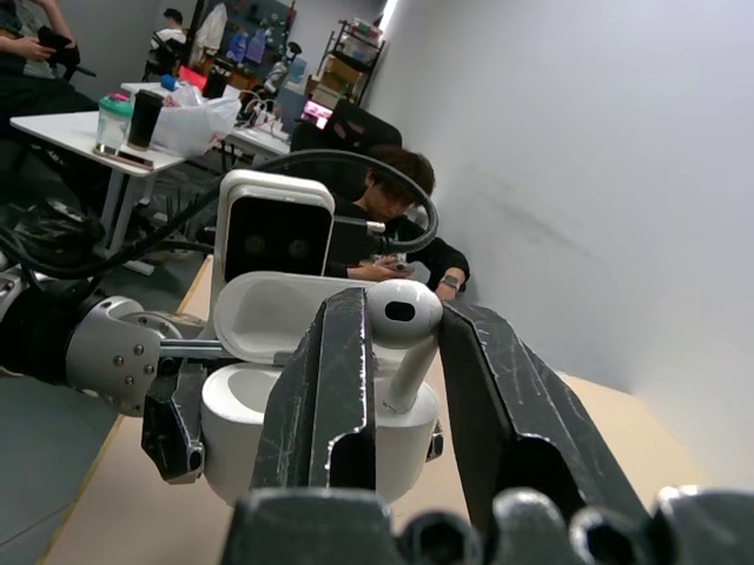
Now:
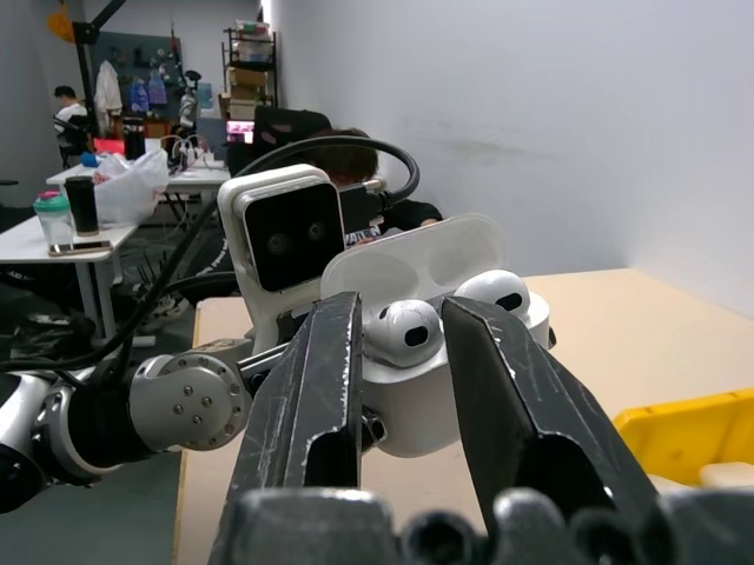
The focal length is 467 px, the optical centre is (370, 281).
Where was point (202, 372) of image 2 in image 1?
moved
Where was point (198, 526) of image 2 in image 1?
[114, 468]
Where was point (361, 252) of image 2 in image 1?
moved
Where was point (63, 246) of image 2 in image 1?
[108, 148]
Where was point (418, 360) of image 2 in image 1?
moved
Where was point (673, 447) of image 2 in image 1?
out of view
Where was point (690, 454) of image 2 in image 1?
out of view
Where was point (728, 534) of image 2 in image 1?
on the gripper
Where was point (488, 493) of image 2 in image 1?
on the gripper
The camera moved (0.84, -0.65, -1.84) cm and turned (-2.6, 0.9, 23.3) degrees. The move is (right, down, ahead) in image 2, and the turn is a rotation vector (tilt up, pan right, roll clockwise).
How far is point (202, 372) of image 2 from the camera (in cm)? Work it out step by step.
In image 1: it moved, so can't triangulate
Depth ≈ 24.0 cm
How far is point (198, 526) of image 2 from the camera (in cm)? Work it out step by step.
In image 1: (114, 468)
Lens distortion: small
Corrected for the turn = (114, 468) rotated by (2.6, -0.9, -23.3) degrees = (200, 531)
Parallax in y = 531 − 526 = 5 px, too small to triangulate
Depth ≈ 31.9 cm
